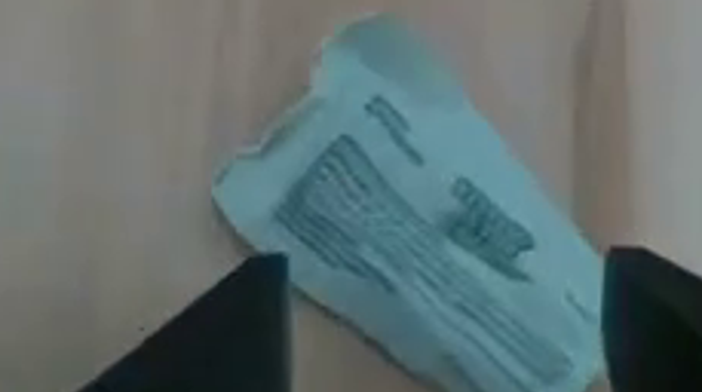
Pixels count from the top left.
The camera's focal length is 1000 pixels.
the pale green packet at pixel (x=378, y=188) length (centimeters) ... 5
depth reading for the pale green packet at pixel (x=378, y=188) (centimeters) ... 12
